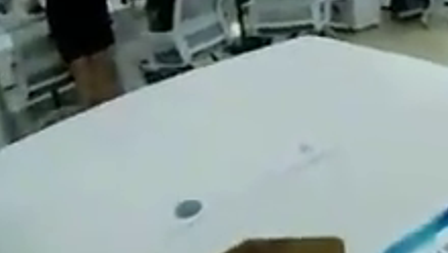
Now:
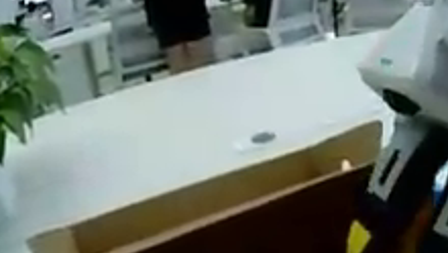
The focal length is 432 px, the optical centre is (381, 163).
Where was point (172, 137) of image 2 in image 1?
[90, 209]
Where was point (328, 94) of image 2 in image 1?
[252, 137]
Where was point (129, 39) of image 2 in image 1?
[32, 54]
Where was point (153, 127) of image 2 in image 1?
[68, 194]
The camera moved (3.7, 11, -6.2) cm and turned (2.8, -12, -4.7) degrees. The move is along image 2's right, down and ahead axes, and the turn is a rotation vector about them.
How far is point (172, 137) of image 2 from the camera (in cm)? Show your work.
In image 1: (90, 209)
Lens distortion: too large to triangulate
Depth by eye ~ 67.7 cm
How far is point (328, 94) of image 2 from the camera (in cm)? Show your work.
In image 1: (252, 137)
Lens distortion: small
With the camera's turn undone = (252, 137) rotated by (-2.8, 12, 4.7) degrees = (348, 152)
Shift in y = 152 - 94 = 58 px
Pixels from centre = 152 - 163 = -11 px
Depth = (focal length * move down - pixels from centre * move ahead) / shift = (432 * 11 - (-11) * (-6.2)) / 58 = (4752 - 68.2) / 58 = 4683.8 / 58 = 80.8 cm
